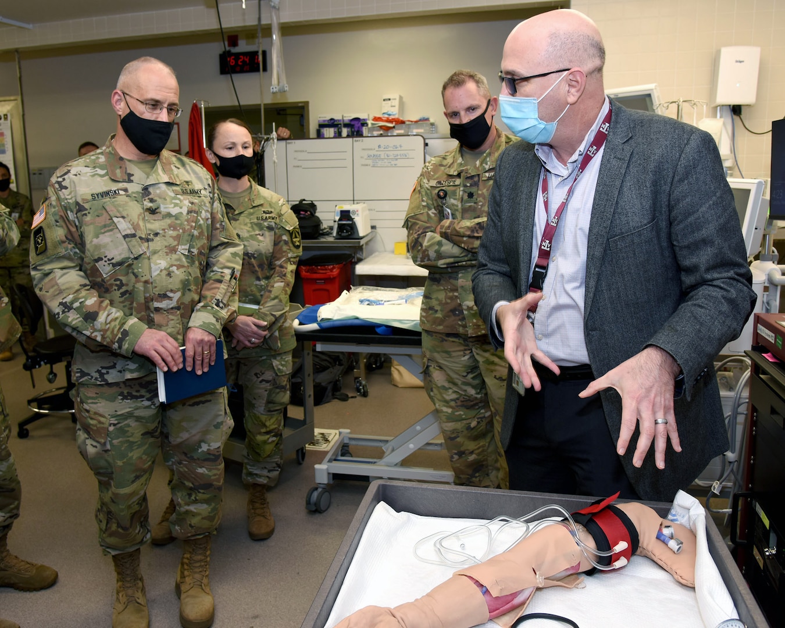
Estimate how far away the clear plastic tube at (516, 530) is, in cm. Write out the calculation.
Opposite edges: (424, 562), (625, 540)
Physical size ≈ 34.2 cm
Apparent size = √((625 − 424)² + (562 − 540)²) = 202 px
Focal length ≈ 600 px
Depth = focal length × physical size / apparent size = 600 × 34.2 / 202 = 101.6 cm
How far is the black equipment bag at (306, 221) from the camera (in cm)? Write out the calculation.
Opposite edges: (300, 199), (315, 239)
Physical size ≈ 36.5 cm
Apparent size = √((315 − 300)² + (239 − 199)²) = 43 px
Depth = focal length × physical size / apparent size = 600 × 36.5 / 43 = 509.3 cm
